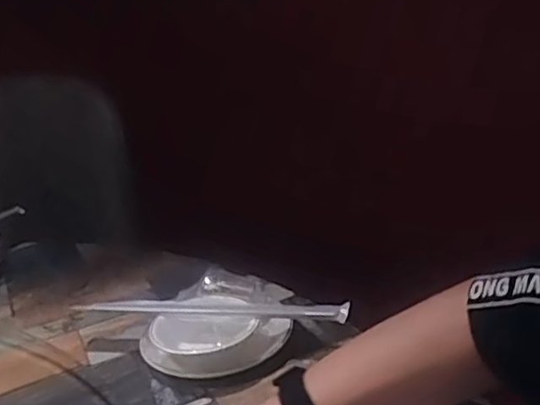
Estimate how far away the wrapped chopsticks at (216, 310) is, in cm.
67.8
